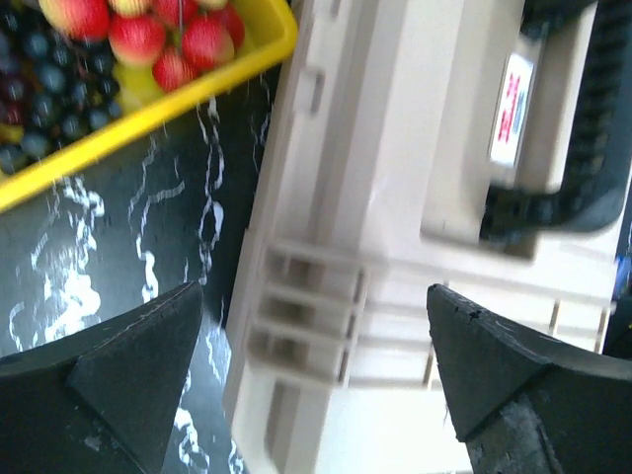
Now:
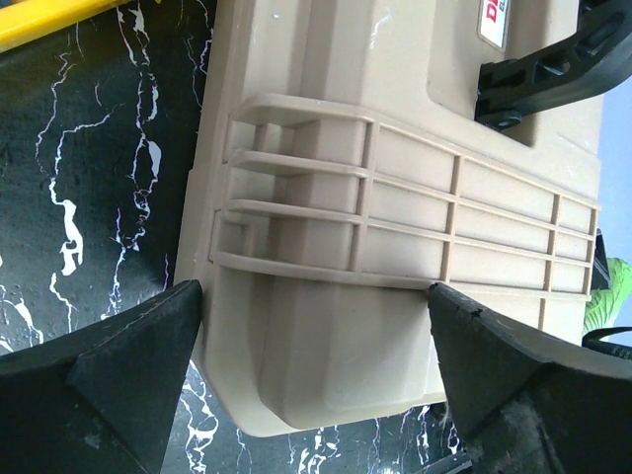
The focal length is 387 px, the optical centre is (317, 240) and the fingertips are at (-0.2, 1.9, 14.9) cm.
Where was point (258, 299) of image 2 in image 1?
[273, 387]
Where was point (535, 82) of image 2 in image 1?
[526, 217]
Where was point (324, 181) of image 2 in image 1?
[324, 314]
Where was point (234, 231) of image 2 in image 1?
[260, 336]
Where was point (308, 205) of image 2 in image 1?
[312, 331]
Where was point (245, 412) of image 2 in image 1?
[258, 469]
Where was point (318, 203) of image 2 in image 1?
[319, 330]
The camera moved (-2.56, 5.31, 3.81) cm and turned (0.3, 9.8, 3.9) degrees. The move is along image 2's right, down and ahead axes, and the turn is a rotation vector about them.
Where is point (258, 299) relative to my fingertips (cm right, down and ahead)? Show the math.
Match in image 1: (273, 387)
Lens distortion: small
Without the rotation = (273, 387) rotated by (-0.3, -9.8, -3.9) degrees = (215, 399)
Parallax in y = 399 - 299 = 100 px
Pixels from centre = 399 - 240 = 159 px
Depth = (focal length · move down - pixels from centre · move ahead) / parallax = (387 · 5.31 - 159 · 3.81) / 100 = (2054.97 - 605.79) / 100 = 1449.18 / 100 = 14.5 cm
Right of the camera = (x - centre x) · depth / focal length = (258 - 317) · 14.5 / 387 = -2.2 cm
Down from the camera = (y - centre y) · depth / focal length = (299 - 240) · 14.5 / 387 = 2.2 cm
Offset = (right, down, depth) - fingertips = (-2.2, 2.2, 14.5) - (-0.2, 1.9, 14.9) = (-2.0, 0.3, -0.4) cm
Is that point where the fingertips would close? maybe
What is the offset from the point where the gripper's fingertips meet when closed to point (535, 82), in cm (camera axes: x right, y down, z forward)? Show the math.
Match in image 1: (526, 217)
Lens distortion: small
Without the rotation = (526, 217) rotated by (-0.3, -9.8, -3.9) degrees = (445, 210)
Parallax in y = 210 - 82 = 128 px
Pixels from centre = 210 - 240 = -30 px
Depth = (focal length · move down - pixels from centre · move ahead) / parallax = (387 · 5.31 - (-30) · 3.81) / 128 = (2054.97 - (-114.3)) / 128 = 2169.27 / 128 = 16.9 cm
Right of the camera ≈ 9.7 cm
Down from the camera ≈ -7.0 cm
Offset = (right, down, depth) - fingertips = (9.7, -7.0, 16.9) - (-0.2, 1.9, 14.9) = (9.9, -8.9, 2.0) cm
Is that point where the fingertips would close? no
